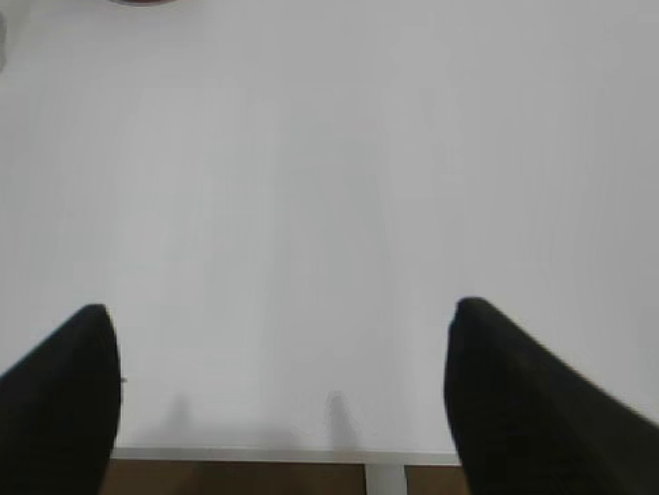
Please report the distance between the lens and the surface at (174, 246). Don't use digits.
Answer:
Three hundred twenty-six millimetres
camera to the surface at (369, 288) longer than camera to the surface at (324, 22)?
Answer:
No
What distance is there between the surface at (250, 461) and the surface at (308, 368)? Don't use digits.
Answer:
Forty-six millimetres
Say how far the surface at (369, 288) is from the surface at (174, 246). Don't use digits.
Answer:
Ninety-eight millimetres
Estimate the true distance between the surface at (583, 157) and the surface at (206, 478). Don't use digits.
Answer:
Two hundred fifty-five millimetres
